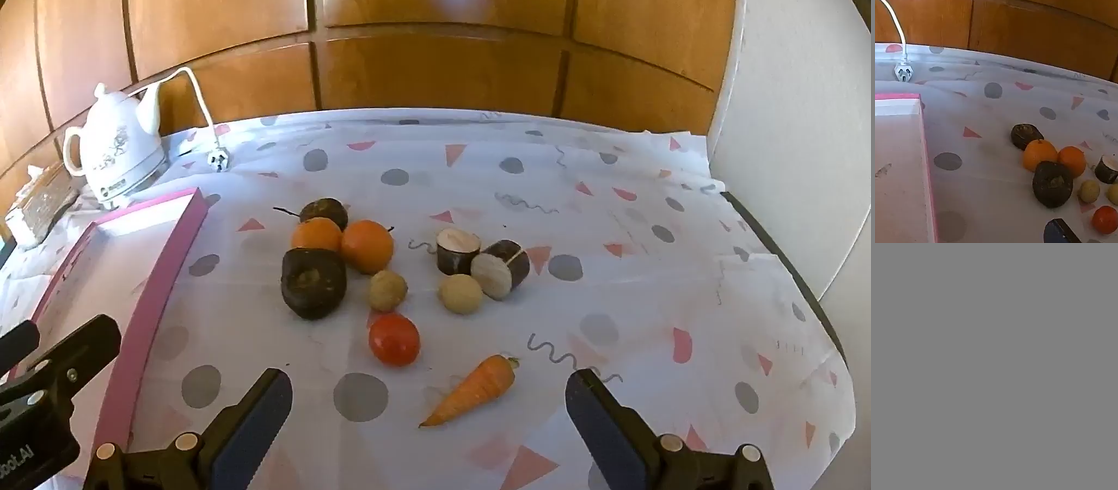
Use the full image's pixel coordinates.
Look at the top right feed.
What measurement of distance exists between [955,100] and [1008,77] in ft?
0.526

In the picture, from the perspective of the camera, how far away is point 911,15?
0.465m

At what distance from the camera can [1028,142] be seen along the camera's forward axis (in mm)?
300

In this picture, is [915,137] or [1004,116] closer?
[915,137]

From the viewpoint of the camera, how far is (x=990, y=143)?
30.0cm

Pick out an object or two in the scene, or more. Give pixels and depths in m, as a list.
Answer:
- bench (985, 118): 0.344 m
- pink tray (924, 149): 0.219 m

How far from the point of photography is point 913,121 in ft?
0.962

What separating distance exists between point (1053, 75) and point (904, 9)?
372 mm

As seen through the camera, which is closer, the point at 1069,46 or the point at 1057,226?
the point at 1057,226

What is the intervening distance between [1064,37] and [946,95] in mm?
344

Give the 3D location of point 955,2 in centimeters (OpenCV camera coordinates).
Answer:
(-7.5, -25.8, 46.8)

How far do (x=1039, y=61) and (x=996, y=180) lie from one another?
1.294 ft

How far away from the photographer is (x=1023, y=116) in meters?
0.379

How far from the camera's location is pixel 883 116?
0.290 m

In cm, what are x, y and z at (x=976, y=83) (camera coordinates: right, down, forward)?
(-3.2, -6.5, 40.4)

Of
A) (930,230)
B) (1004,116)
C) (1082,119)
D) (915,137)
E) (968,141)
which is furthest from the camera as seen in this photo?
(1082,119)

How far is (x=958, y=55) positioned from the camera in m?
0.497

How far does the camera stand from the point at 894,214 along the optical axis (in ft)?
0.586
